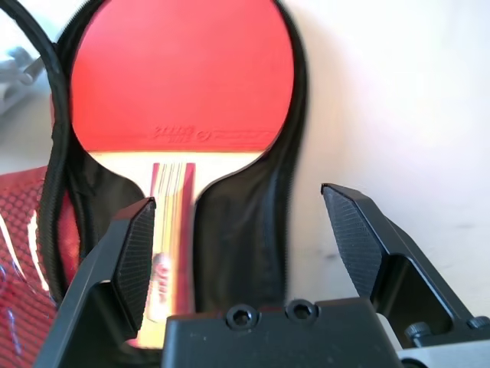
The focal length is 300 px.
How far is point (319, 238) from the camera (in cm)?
18.8
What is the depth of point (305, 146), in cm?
19.9
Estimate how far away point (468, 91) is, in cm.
19.5
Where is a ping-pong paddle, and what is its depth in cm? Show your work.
Location: (179, 80)
Opposite edges: (72, 100), (290, 100)
Size in pixels = 290 - 72 = 218 px
Physical size ~ 14.1 cm
Depth = focal length * physical size / size in pixels = 300 * 14.1 / 218 = 19.4 cm
